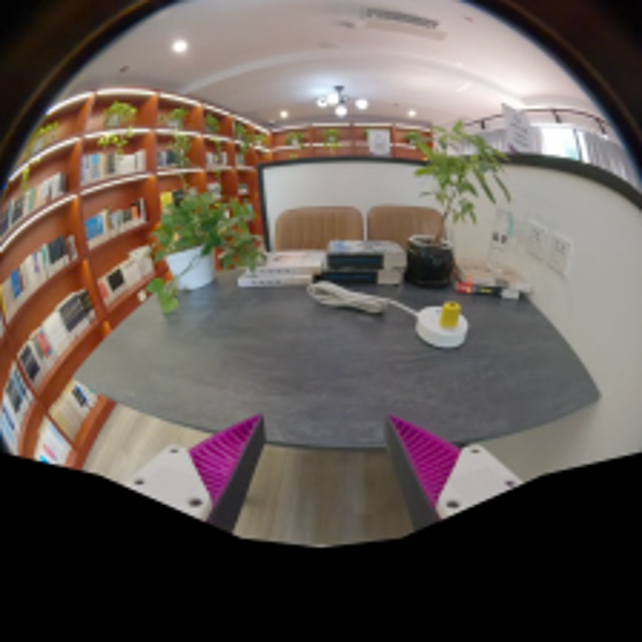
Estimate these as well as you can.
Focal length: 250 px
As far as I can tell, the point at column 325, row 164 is 1.42 metres from the camera.
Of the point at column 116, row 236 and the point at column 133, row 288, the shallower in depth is the point at column 116, row 236.
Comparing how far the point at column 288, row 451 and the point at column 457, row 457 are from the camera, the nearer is the point at column 457, row 457.
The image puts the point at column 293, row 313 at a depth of 0.54 metres.
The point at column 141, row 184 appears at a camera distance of 1.47 metres.
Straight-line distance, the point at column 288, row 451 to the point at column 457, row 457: 1.09 metres.
